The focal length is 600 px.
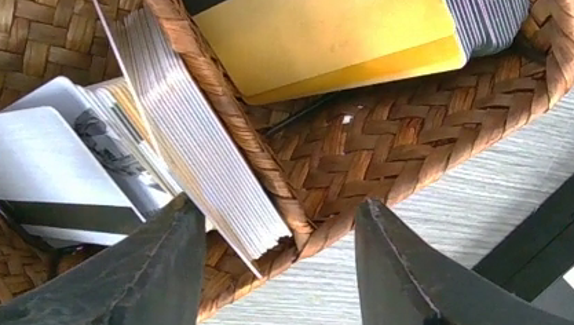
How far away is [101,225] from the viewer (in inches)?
7.40

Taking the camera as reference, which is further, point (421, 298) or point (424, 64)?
point (424, 64)

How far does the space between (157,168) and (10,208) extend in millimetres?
74

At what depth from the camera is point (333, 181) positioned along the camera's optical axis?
0.584 feet

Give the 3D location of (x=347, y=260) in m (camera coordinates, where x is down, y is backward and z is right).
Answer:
(0.045, -0.278, 0.028)

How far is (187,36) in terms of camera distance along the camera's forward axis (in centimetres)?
14.0

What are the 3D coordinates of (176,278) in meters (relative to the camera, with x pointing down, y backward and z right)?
(0.022, -0.116, -0.021)

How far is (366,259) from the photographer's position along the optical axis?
12.9cm

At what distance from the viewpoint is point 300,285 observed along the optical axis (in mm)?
277

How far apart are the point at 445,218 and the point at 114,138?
0.562 ft

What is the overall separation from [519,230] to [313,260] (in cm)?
10.4

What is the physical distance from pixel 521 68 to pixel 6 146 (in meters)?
0.155

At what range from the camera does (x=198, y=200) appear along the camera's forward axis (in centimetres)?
14.7

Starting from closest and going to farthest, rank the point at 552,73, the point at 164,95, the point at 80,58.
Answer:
the point at 164,95
the point at 552,73
the point at 80,58

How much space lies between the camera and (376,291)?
114mm

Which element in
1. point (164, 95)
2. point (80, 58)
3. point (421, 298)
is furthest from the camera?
point (80, 58)

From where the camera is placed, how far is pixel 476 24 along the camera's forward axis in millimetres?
164

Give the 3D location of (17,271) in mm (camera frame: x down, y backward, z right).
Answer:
(35, -194, -87)

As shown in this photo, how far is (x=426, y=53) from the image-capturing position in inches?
6.47

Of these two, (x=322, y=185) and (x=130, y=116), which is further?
(x=322, y=185)

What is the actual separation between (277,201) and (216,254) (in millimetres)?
31

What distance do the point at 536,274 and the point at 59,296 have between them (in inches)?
9.43
